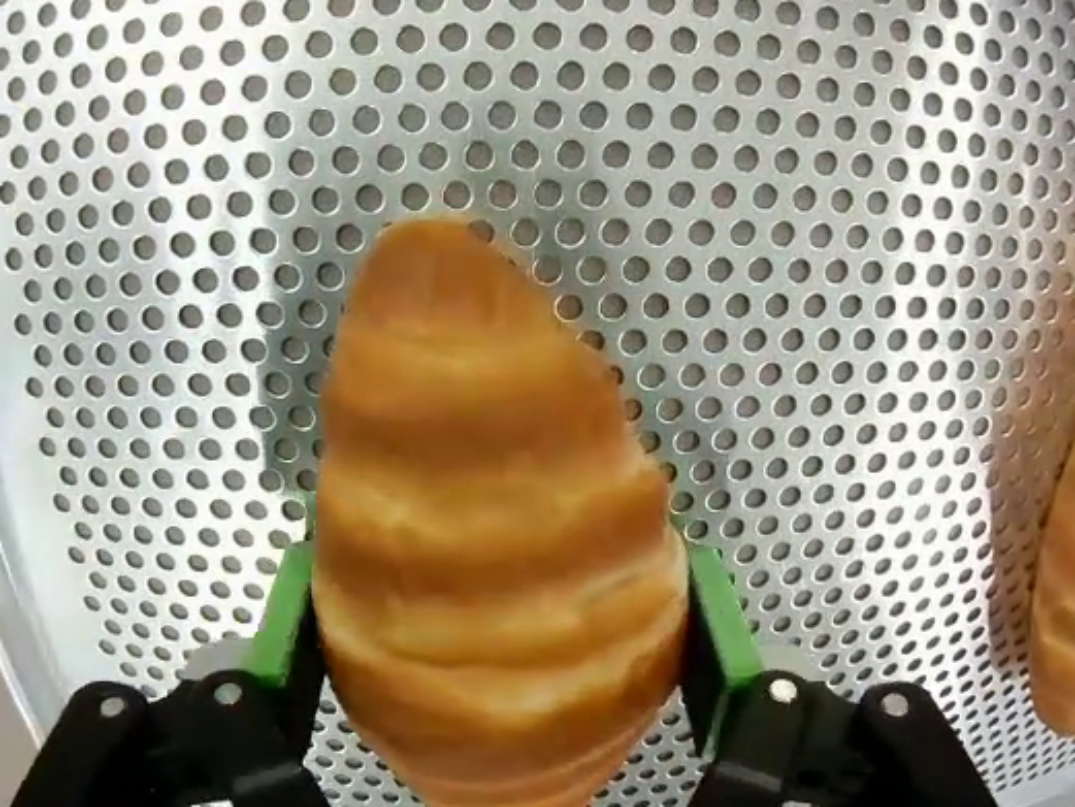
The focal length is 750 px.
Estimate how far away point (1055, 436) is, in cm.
15.0
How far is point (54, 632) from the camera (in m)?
0.162
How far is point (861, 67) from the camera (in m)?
0.123
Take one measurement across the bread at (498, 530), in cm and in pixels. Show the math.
Real size ~ 6.0 cm
Opposite edges: (317, 523), (680, 538)
Size in the image = sqrt((680 - 317)**2 + (538 - 523)**2) = 363 px
